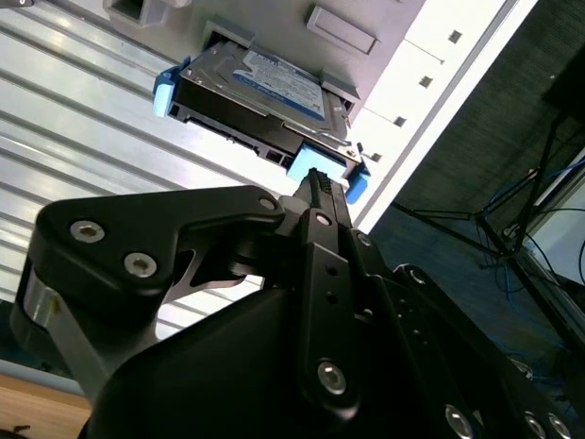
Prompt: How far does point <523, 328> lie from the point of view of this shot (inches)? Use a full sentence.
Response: From where the picture was taken, point <523, 328> is about 64 in away.

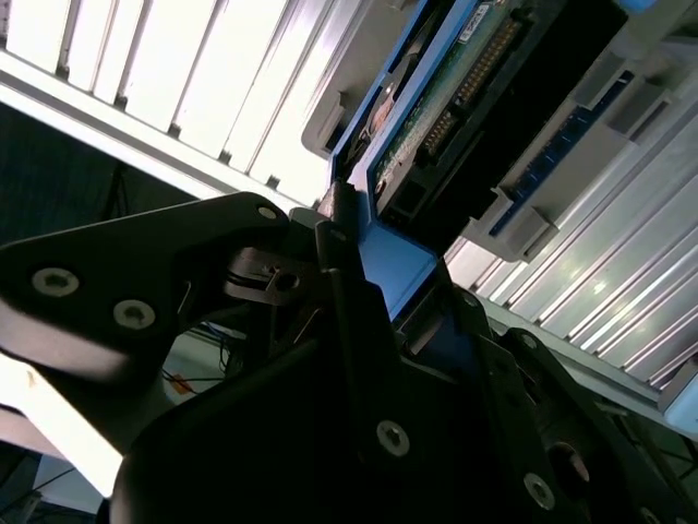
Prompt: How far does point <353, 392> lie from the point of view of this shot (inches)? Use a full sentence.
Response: From where the picture was taken, point <353, 392> is about 3 in away.

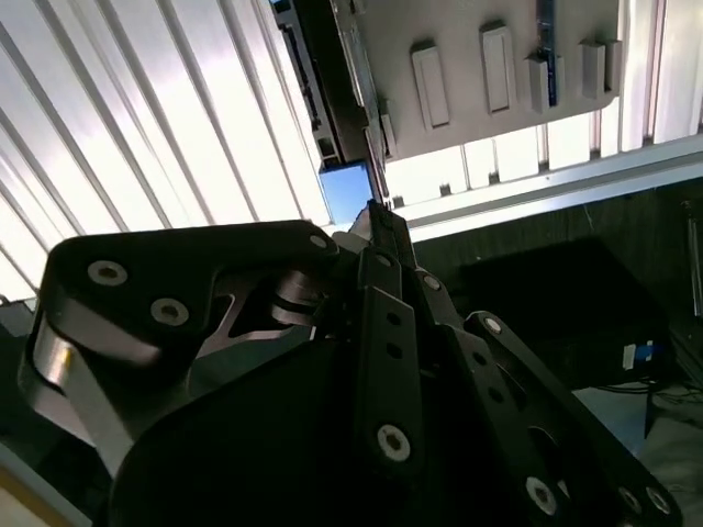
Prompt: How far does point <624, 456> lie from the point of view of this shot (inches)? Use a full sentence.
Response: From where the picture was taken, point <624, 456> is about 3 in away.

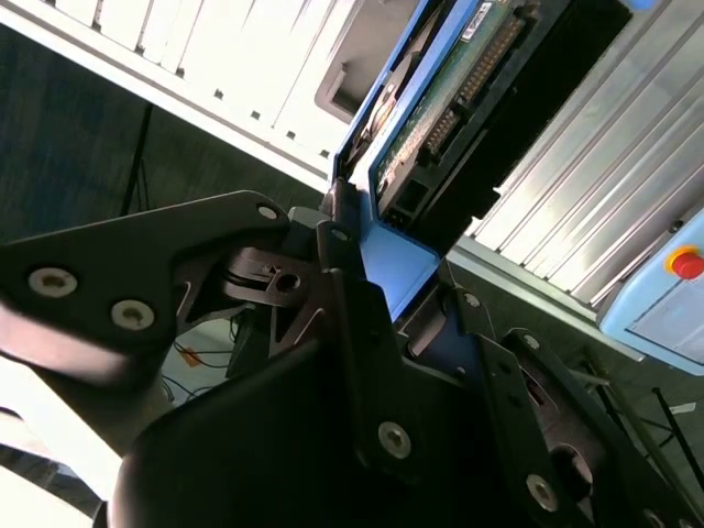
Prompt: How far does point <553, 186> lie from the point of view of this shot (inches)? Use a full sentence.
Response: From where the picture was taken, point <553, 186> is about 19 in away.

